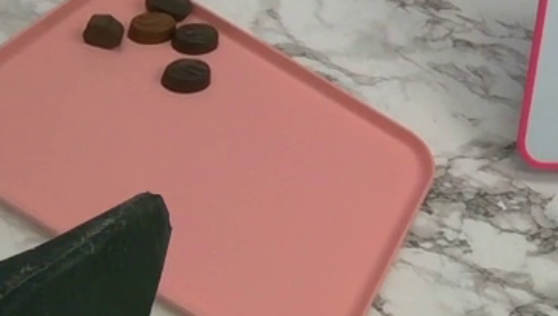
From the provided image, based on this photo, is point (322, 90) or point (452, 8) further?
point (452, 8)

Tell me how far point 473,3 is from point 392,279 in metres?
0.34

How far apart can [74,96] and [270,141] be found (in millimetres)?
139

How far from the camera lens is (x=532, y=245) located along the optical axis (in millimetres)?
510

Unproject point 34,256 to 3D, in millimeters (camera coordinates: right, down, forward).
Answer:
(-37, 15, 113)

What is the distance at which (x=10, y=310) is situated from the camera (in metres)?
0.10

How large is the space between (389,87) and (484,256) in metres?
0.17

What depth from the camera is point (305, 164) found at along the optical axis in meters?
0.50

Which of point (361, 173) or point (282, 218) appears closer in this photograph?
point (282, 218)

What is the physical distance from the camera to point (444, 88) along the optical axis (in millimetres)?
589

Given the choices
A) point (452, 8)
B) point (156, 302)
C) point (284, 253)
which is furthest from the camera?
point (452, 8)

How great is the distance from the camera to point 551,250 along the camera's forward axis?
511mm

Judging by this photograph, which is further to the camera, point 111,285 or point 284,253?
point 284,253

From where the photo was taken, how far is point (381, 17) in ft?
2.04

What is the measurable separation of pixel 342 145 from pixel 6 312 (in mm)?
435

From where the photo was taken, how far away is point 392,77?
0.58m

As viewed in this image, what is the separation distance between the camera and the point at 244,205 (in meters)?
0.47

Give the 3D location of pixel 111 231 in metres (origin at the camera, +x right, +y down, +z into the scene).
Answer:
(-0.029, 0.013, 0.127)

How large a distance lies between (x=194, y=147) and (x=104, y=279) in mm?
370

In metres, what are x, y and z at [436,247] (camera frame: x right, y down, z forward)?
(0.119, 0.067, 0.491)

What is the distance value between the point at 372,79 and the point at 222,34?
0.13 m

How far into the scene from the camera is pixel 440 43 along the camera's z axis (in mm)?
623

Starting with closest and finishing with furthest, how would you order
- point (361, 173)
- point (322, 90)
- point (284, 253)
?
point (284, 253) → point (361, 173) → point (322, 90)
